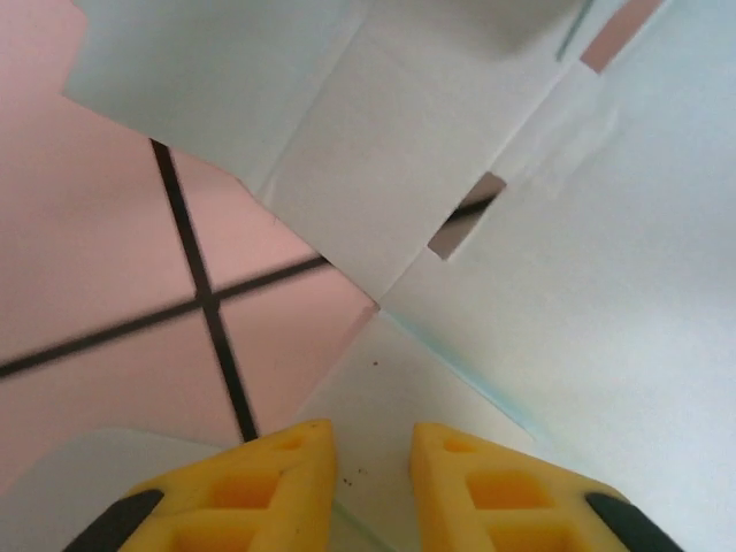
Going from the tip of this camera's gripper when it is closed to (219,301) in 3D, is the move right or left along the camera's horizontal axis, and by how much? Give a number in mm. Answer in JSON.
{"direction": "left", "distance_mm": 35}

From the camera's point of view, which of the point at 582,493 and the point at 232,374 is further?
the point at 232,374

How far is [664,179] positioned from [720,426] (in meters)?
0.056

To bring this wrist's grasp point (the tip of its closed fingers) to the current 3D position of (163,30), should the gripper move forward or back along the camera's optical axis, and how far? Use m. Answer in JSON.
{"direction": "forward", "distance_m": 0.019}

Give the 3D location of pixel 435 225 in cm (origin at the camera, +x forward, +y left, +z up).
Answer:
(10.3, -1.6, 1.2)

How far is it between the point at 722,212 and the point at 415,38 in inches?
3.22

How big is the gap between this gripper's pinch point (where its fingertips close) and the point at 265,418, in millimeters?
24

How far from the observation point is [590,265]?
101 mm

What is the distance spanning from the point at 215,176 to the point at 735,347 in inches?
4.95

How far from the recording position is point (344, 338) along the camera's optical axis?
103mm

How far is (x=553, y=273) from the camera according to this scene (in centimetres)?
10.1

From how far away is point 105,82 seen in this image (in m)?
0.113

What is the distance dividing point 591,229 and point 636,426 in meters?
0.044

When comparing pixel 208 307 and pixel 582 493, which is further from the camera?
pixel 208 307

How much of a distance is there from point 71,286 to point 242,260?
3.8 cm

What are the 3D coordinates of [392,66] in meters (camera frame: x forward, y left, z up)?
(0.107, -0.006, 0.050)

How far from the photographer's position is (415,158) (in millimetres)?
105

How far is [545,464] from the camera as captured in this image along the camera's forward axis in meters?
0.073

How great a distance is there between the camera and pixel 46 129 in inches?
4.31

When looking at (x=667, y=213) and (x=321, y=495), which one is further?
(x=667, y=213)

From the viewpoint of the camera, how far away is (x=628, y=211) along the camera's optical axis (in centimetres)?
10.3

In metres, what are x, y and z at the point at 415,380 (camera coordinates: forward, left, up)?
(0.097, -0.011, -0.022)

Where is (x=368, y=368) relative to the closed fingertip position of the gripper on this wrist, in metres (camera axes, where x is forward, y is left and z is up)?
(0.004, 0.001, 0.015)

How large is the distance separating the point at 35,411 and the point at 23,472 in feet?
0.040

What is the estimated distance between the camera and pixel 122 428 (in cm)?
9.6
